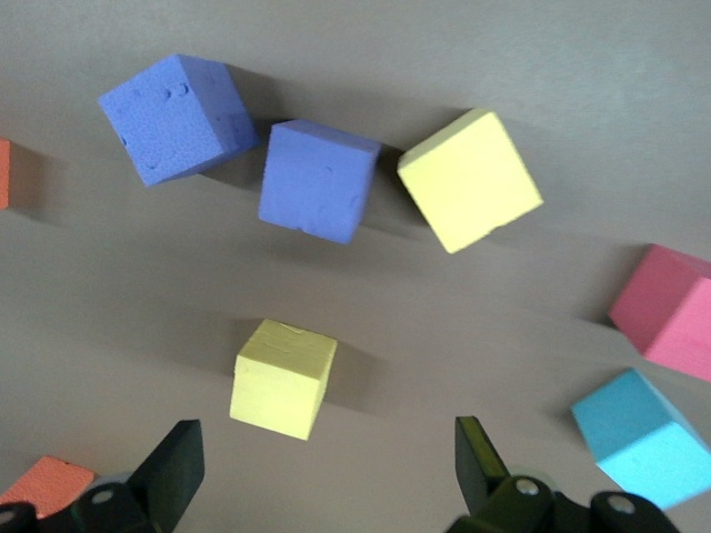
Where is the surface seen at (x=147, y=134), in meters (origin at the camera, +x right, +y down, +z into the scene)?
(-0.128, -0.081, 0.258)

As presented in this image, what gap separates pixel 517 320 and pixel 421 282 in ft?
0.26

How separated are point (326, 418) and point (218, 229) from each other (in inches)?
7.67

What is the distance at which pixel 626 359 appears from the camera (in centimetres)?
32.6

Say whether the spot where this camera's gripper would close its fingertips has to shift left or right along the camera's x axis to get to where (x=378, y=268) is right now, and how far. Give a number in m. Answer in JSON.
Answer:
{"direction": "right", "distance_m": 0.026}

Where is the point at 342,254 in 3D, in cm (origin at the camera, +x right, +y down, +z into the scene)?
(-1.2, -1.0, 33.3)

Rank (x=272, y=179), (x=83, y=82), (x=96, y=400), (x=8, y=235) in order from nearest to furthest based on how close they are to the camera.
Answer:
(x=272, y=179), (x=83, y=82), (x=8, y=235), (x=96, y=400)

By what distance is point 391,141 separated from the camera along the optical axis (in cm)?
29.6

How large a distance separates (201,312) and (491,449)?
30.5 cm

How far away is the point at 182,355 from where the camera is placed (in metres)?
0.39

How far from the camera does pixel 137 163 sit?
0.27 m

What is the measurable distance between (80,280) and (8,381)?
16.9cm

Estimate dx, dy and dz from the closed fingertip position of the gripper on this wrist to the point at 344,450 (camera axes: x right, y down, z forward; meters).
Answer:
(-0.002, 0.112, 0.241)

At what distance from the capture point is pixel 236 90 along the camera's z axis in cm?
29.7

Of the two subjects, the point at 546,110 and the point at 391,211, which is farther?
the point at 391,211

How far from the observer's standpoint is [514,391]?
1.155 feet

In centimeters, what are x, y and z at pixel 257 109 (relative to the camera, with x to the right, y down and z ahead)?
(-7.1, -11.3, 30.3)

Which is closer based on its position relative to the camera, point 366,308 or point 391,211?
point 391,211

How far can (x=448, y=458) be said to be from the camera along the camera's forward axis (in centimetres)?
38.8

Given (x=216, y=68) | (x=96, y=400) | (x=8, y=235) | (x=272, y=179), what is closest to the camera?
(x=272, y=179)

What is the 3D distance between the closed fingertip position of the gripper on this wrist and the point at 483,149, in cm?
15.8

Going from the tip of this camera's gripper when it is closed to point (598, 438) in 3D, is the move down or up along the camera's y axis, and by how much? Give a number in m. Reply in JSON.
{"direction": "down", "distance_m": 0.062}

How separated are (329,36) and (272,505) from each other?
0.44 metres

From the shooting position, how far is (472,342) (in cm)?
34.2

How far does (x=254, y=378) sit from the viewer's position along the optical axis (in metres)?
0.32

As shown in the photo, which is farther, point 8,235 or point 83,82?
point 8,235

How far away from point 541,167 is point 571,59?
6.6 centimetres
